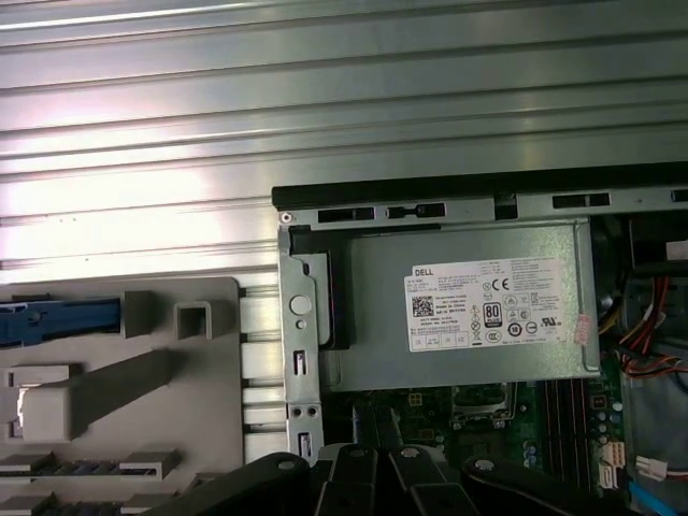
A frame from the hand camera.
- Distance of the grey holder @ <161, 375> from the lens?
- Estimated at 35.5 centimetres.
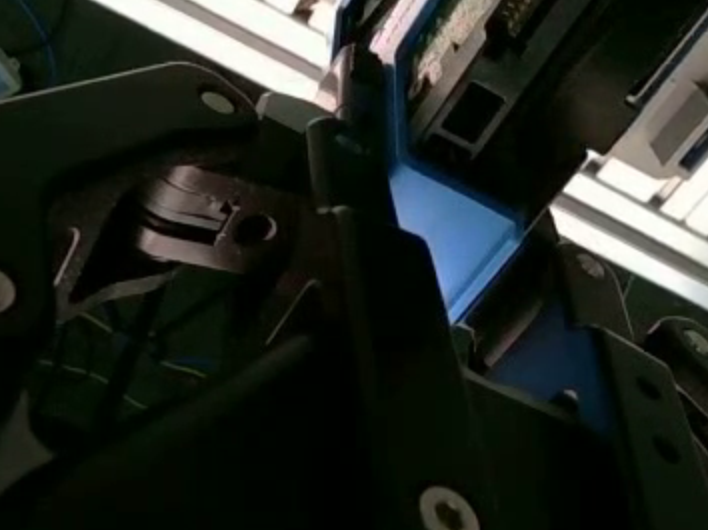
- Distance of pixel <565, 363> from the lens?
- Estimated at 10.8 centimetres.
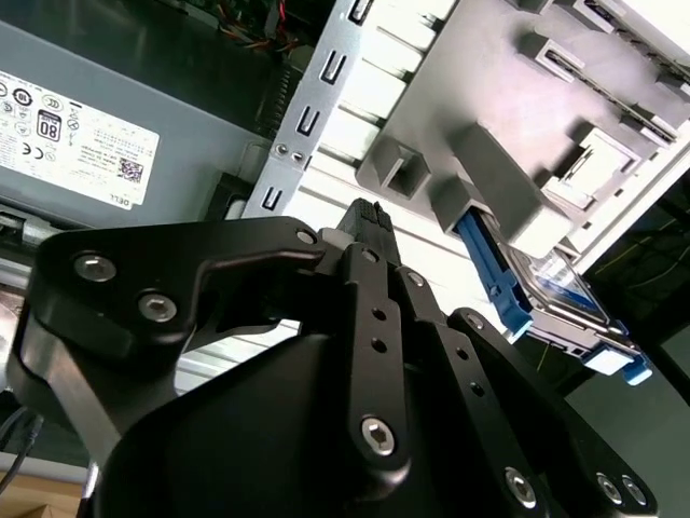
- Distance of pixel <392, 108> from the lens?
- Estimated at 33.6 centimetres.
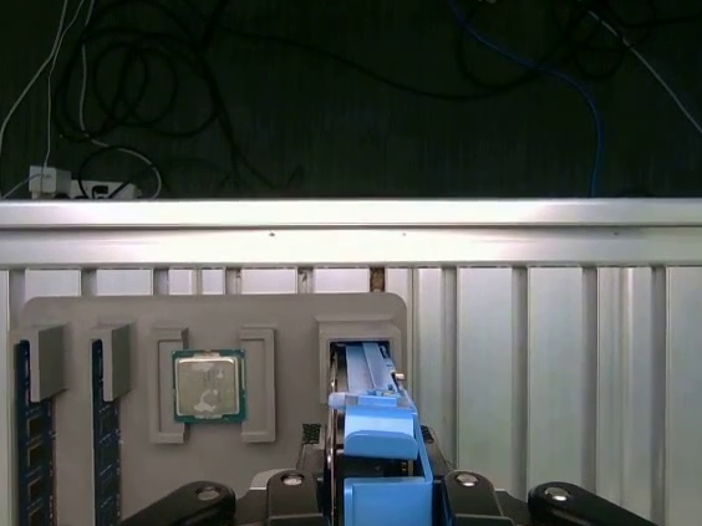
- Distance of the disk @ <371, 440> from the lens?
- Estimated at 12.2 centimetres.
